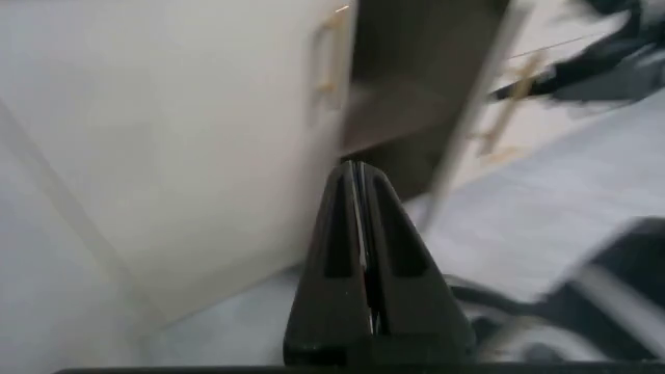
- What's the distance from my viewpoint to the point at column 496, row 183 in m? Digits only.
= 1.233
- Could you work out the distance between the point at column 496, row 183 and the point at column 437, row 228 in m? Digits only.
= 0.334
- which is nearer, the point at column 193, row 270 or the point at column 447, row 256
= point at column 193, row 270
- Give me the depth of the point at column 576, row 259. Report lengths in m. Digits only.
= 1.076
- How far into the scene is the point at column 282, row 16, counting from the camera in m? Digits only.
= 0.375
- I'd like to know which is nearer the camera: the point at column 156, row 245 or the point at column 437, row 228.
= point at column 156, row 245
- Let me check the distance from the point at column 447, row 256 to the point at column 193, row 270. Report lengths in m. Digits only.
= 0.725
